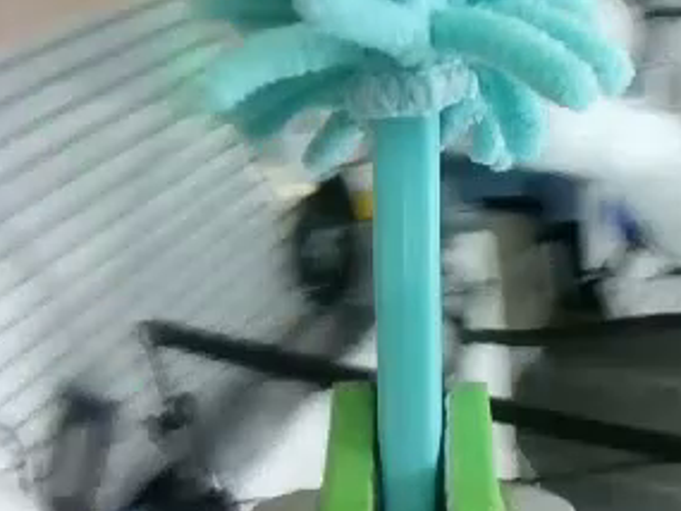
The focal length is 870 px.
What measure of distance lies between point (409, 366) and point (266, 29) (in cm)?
5.3

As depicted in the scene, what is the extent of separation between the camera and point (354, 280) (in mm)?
1167

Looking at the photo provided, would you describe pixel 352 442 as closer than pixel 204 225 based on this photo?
Yes

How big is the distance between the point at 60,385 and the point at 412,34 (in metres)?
0.75

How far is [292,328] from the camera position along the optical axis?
1097mm

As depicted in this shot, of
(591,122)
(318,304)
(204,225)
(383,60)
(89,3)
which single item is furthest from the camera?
(318,304)

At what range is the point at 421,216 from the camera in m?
0.12

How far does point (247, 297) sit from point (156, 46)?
316mm

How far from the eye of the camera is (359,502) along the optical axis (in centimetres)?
12.1

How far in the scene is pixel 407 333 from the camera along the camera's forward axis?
0.417 ft

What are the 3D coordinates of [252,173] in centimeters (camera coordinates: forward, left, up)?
(99.5, 10.2, 9.4)

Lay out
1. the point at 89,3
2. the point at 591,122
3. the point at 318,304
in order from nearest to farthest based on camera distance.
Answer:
the point at 89,3, the point at 591,122, the point at 318,304

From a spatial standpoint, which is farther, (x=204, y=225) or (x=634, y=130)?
(x=204, y=225)

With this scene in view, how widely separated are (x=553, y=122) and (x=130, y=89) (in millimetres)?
411

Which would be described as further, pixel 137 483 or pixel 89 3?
pixel 137 483

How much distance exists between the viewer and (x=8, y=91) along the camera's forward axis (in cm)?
71.1

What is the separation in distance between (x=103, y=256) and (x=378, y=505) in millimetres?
739

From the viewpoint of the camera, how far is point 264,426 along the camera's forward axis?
36.77 inches

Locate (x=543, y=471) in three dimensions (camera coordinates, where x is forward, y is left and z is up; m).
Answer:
(3.211, -0.772, -0.839)

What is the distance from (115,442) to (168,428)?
0.06m

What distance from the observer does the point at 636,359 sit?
11.734 ft

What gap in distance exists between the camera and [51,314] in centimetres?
77.5

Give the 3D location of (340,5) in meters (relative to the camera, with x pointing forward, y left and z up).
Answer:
(0.106, 0.000, 0.031)
